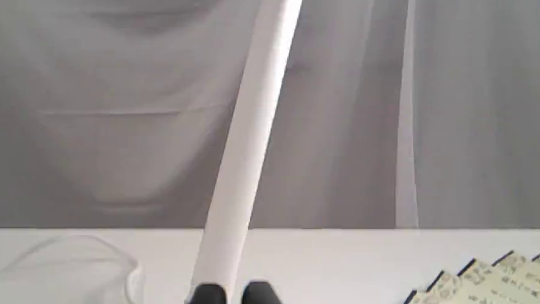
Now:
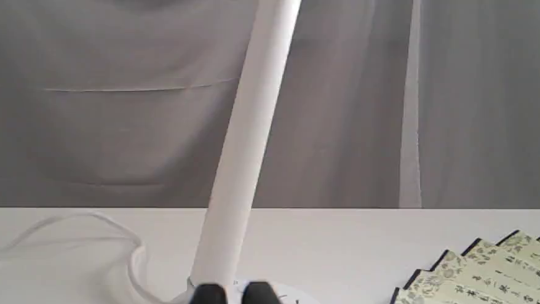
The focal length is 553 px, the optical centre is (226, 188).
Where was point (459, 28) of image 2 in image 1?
[451, 51]
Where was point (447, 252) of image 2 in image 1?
[443, 272]
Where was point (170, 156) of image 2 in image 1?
[167, 177]
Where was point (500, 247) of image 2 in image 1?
[495, 268]
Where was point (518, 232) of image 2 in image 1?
[513, 252]
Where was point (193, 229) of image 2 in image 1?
[190, 249]
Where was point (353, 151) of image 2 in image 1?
[349, 172]
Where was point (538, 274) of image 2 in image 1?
[533, 294]
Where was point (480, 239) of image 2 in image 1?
[475, 260]
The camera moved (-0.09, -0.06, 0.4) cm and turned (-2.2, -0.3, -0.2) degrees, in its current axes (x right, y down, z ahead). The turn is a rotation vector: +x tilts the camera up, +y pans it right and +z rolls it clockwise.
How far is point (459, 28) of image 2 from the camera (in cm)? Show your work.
Match in image 1: (451, 51)
Lens distortion: small
Without the rotation = (451, 51) rotated by (2.2, 0.3, 0.2) degrees = (457, 29)
Parallax in x = 457 - 459 = -2 px, too small to triangulate
Depth ≈ 132.3 cm
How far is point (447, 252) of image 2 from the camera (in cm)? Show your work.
Match in image 1: (443, 272)
Lens distortion: small
Without the rotation = (443, 272) rotated by (2.2, 0.3, 0.2) degrees = (445, 251)
Parallax in x = 445 - 447 = -2 px, too small to triangulate
Depth ≈ 59.6 cm
